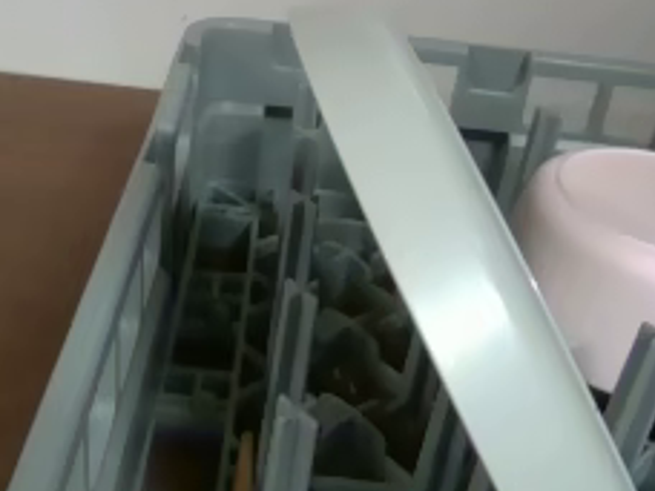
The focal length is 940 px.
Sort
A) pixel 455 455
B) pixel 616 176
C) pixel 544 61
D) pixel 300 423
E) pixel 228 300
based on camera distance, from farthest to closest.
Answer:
1. pixel 544 61
2. pixel 228 300
3. pixel 616 176
4. pixel 455 455
5. pixel 300 423

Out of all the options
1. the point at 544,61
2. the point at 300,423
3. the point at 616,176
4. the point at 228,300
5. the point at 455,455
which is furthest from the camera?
the point at 544,61

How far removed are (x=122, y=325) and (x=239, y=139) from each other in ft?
0.74

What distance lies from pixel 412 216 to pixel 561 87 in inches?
13.79

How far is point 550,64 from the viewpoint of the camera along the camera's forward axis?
476 millimetres

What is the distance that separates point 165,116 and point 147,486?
0.13 m

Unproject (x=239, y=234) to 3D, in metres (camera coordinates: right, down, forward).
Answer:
(-0.044, -0.006, 0.457)

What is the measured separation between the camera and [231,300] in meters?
0.40

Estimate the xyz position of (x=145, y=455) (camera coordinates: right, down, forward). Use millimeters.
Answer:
(-62, 71, 317)

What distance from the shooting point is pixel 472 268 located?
0.572 feet

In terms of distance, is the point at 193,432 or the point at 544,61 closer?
the point at 193,432

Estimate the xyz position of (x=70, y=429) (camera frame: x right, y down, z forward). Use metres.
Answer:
(-0.059, 0.042, 0.210)

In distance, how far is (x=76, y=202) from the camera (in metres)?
0.48

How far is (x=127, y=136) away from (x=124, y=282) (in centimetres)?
31.5

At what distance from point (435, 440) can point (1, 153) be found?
326 mm

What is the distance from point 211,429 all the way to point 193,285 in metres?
0.09

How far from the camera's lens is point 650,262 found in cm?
31.9

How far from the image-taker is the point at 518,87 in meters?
0.47

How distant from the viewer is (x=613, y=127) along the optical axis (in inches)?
20.45

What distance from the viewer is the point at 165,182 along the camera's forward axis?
325mm

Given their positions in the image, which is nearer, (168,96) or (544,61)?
(168,96)

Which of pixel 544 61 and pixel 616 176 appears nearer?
pixel 616 176

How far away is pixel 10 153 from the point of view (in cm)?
52.1
